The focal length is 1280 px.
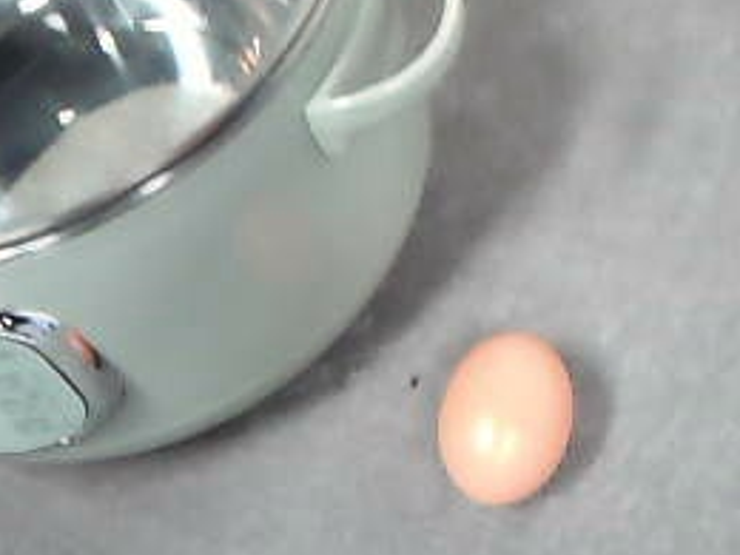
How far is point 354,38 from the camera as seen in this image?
1.286 ft

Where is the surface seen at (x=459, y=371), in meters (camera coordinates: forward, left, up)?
(0.418, -0.029, -0.031)

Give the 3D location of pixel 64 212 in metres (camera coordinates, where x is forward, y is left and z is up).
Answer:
(0.355, 0.084, 0.018)

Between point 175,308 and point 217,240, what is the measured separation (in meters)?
0.026

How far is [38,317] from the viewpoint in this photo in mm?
370

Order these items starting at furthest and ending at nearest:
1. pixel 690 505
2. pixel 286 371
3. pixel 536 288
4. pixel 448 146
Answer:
pixel 448 146
pixel 536 288
pixel 286 371
pixel 690 505

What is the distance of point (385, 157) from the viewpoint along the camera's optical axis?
1.385 ft

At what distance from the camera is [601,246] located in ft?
1.527

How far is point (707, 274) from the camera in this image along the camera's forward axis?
44.8cm

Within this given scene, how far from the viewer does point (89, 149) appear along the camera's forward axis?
0.521 metres

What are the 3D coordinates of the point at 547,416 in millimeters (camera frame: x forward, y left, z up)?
(402, -56, -44)

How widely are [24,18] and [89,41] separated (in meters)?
0.026

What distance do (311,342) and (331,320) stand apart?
0.010 metres

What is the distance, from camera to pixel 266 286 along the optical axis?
1.322 feet

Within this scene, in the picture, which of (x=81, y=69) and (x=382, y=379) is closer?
(x=382, y=379)

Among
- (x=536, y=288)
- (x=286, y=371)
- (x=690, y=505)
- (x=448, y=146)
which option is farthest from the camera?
(x=448, y=146)

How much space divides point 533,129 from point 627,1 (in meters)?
0.074

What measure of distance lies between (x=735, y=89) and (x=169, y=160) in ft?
0.783

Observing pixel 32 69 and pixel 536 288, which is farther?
pixel 32 69

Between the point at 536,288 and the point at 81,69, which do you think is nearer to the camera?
the point at 536,288

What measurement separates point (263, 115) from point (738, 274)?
18.2cm

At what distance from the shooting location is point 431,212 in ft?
1.615

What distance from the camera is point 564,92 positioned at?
0.508 metres
